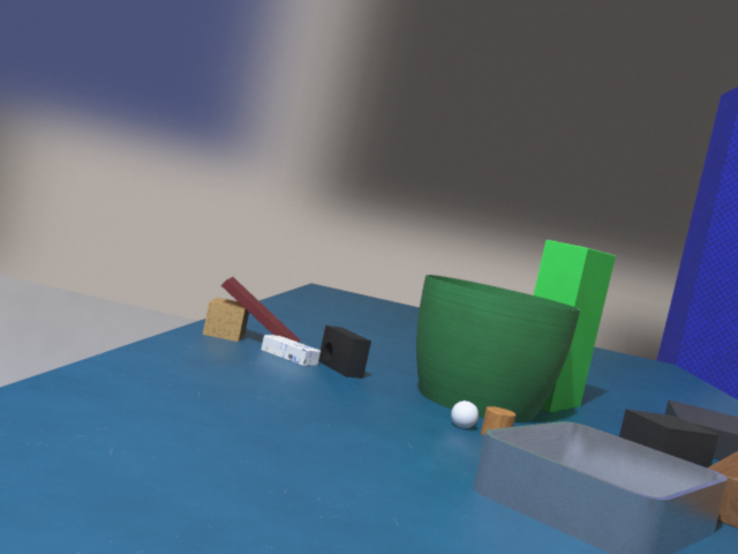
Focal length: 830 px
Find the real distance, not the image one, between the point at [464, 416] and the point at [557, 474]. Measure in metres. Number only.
0.222

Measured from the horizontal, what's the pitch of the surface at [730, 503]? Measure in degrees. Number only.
90

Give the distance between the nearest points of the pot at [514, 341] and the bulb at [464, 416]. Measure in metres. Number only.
0.032

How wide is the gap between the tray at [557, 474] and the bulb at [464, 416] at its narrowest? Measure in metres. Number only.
0.095

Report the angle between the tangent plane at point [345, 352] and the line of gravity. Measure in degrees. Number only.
1

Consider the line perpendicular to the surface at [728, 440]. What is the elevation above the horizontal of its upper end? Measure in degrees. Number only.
0

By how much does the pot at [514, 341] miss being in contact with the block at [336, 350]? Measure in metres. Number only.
0.049

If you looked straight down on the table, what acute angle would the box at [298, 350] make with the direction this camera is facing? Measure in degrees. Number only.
53

